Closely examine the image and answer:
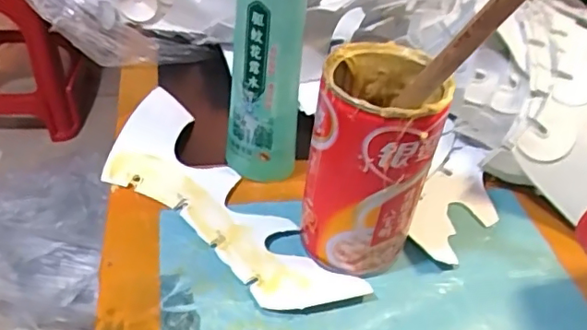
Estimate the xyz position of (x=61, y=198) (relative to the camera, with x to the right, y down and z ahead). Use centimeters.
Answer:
(-44.4, 6.4, 110.6)

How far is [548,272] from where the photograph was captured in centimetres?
34.6

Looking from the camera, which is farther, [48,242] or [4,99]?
[4,99]

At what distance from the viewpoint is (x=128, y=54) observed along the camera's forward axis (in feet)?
1.562

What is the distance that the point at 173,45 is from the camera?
1.574ft

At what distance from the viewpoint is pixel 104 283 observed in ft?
1.056

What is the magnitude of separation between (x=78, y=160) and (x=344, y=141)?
1058 mm

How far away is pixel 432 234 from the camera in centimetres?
35.3

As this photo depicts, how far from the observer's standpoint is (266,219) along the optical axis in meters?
0.359

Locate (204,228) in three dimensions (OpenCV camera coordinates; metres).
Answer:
(-0.055, 0.039, 0.354)

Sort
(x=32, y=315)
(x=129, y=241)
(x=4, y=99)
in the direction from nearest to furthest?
(x=129, y=241) → (x=32, y=315) → (x=4, y=99)

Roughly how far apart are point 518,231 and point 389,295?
103mm

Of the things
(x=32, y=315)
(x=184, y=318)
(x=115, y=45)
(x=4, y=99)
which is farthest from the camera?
(x=4, y=99)

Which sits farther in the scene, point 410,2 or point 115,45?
point 115,45

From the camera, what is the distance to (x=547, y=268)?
13.72 inches

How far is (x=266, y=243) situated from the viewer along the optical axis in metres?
0.346

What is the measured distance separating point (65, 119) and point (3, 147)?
184mm

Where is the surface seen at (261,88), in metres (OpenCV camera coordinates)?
(-0.019, -0.046, 0.342)

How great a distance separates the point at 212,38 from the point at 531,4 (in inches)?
9.76

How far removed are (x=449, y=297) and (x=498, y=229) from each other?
68 millimetres

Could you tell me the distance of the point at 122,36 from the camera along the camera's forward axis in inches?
18.79

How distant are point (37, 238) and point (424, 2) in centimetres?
95.3

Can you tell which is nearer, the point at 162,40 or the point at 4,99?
the point at 162,40
